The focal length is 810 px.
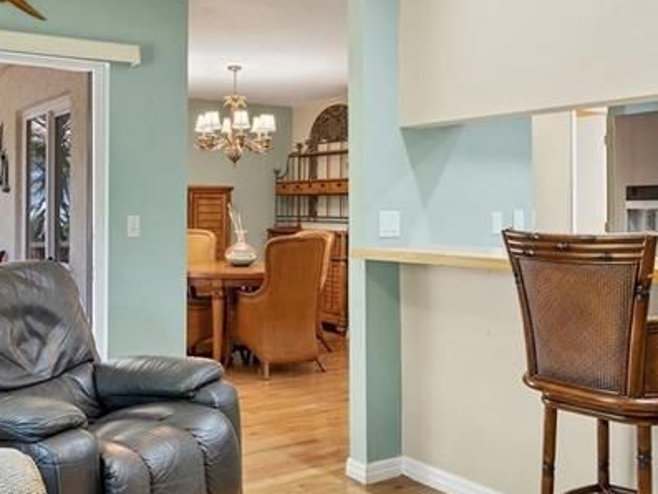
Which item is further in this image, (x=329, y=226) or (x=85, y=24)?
(x=329, y=226)

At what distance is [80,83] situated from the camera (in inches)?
167

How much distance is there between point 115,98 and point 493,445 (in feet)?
8.13

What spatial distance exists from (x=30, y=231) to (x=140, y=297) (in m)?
0.92

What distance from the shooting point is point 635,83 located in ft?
9.24

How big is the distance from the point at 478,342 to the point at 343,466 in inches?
37.8

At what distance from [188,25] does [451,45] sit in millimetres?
1841

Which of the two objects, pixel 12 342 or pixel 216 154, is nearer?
pixel 12 342

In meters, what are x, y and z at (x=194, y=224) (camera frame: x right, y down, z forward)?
(-1.40, -0.24, 8.36)

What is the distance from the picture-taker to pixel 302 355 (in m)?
5.97

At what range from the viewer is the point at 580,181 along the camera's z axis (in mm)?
4544

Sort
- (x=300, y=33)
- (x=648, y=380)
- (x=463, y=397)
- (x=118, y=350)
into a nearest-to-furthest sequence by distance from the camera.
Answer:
(x=648, y=380) → (x=463, y=397) → (x=118, y=350) → (x=300, y=33)

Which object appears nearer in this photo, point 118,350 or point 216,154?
point 118,350

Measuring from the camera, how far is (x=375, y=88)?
12.2 feet

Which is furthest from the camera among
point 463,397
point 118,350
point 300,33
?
point 300,33

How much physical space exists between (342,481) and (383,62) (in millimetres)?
1911

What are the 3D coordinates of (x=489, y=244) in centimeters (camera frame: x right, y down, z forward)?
(81, -2, 420)

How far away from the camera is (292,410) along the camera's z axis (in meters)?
4.95

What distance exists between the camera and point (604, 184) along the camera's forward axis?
14.6ft

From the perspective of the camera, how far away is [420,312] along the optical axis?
3711 mm

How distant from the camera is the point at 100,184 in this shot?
4.17m

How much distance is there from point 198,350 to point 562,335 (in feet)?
14.5

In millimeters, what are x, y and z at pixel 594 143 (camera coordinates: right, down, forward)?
(1441, -574, 4478)
